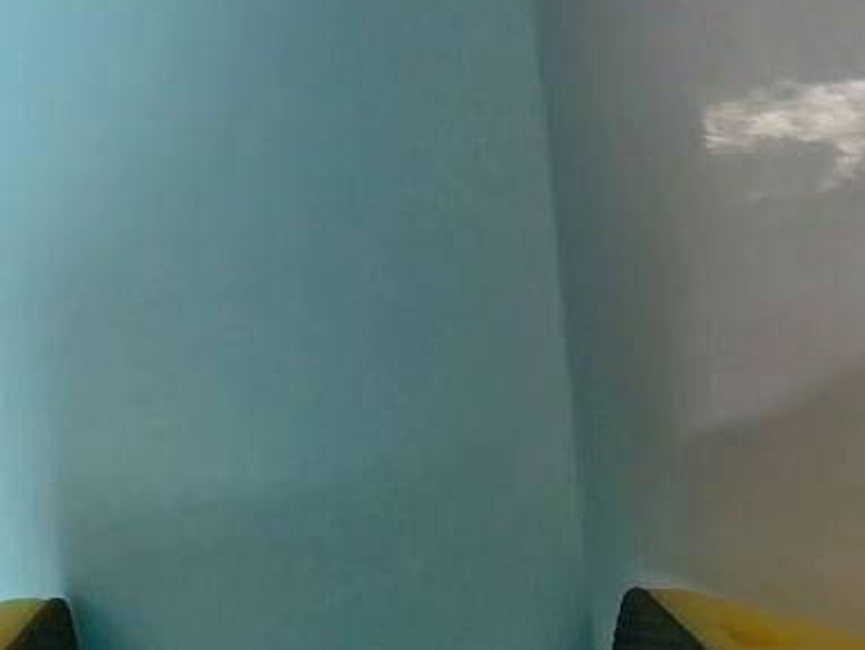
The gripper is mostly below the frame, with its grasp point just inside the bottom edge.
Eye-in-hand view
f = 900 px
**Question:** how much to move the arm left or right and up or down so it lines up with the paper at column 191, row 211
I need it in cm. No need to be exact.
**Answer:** 2 cm left and 4 cm up.

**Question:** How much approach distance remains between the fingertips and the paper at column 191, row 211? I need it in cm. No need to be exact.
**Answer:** 2 cm.

